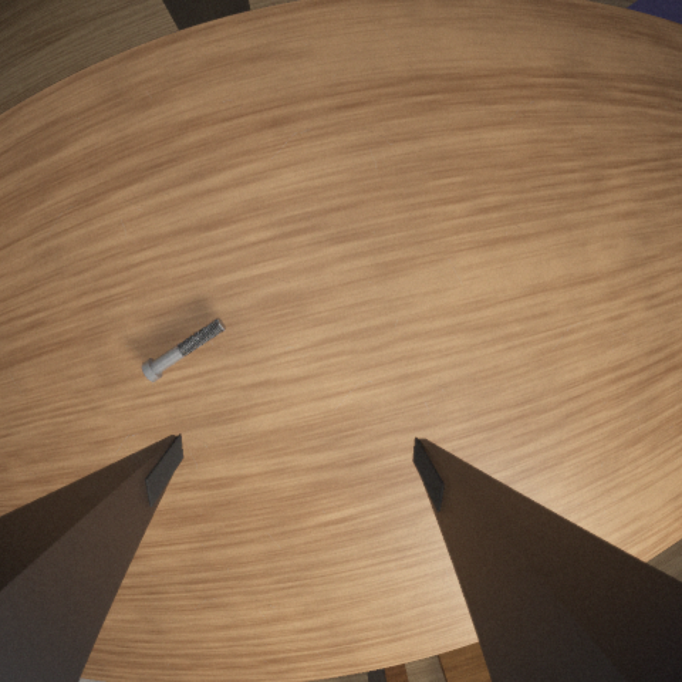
Follow the gripper's pointing line: does it get within 4 cm of the bolt? Return a boolean. Answer: False
L/R offset to the spot at (49, 114) from the tips? Answer: Left: 19.5 cm
wrist view, how much up or down to line the jaws with the spot at (49, 114)? Answer: Up: 18.5 cm
Is the spot at (149, 384) left or right of the gripper, and by how much? Answer: Left: 11.0 cm
How far is the bolt in front of your fingers, counting only the direction they point? Answer: 13.3 cm
